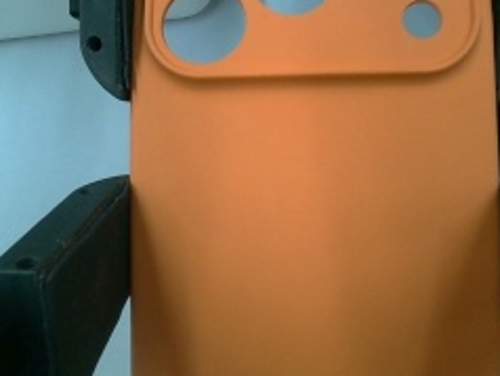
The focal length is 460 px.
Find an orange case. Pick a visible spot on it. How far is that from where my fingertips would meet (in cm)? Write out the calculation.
Where the fingertips would meet: pixel (301, 204), depth ≈ 11.4 cm
Orange case: pixel (316, 232), depth ≈ 8.4 cm
Forward = object depth − fingertip depth = 8.4 − 11.4 = -3.0 cm
Right of the fingertips ≈ 0.0 cm
Down from the fingertips ≈ 0.3 cm
Straight-line distance = √(forward² + right² + down²) = √((-3.0)² + 0.0² + 0.3²) = 3.0 cm
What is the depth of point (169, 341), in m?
0.083
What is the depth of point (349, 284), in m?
0.083
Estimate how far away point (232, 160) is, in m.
0.085
